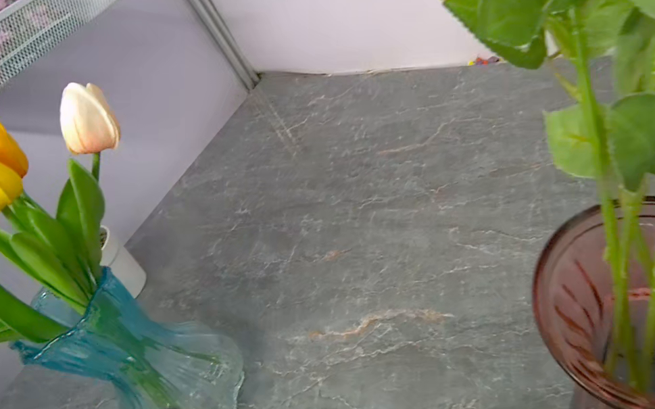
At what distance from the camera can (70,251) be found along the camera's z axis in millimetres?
381

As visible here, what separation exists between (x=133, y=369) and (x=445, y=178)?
0.385 metres

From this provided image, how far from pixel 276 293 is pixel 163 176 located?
1.481 feet

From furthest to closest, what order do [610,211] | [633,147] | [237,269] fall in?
[237,269] → [610,211] → [633,147]

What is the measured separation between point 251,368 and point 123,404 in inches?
4.88

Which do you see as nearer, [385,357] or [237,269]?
[385,357]

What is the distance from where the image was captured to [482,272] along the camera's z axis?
0.464m

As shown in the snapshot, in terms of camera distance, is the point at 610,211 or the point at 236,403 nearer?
the point at 610,211

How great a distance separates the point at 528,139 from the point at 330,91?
1.341 ft

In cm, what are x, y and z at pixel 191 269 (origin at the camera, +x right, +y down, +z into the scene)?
(-18.5, 8.4, 69.6)

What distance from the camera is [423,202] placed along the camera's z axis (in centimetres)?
56.6

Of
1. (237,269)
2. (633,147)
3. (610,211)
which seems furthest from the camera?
(237,269)

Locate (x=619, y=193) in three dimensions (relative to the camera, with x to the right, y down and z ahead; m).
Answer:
(0.128, -0.005, 0.181)

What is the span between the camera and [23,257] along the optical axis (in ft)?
1.155

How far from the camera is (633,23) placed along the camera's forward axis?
0.169 meters

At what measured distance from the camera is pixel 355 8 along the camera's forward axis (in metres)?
0.752

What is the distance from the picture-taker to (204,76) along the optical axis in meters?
0.983

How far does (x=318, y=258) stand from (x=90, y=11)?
0.447 m

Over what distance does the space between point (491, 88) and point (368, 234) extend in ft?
0.939

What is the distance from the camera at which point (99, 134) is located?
354 mm

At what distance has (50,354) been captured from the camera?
39.0cm

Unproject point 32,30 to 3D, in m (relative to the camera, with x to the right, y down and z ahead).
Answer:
(-0.357, -0.204, 0.626)

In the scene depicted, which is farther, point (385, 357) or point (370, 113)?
point (370, 113)
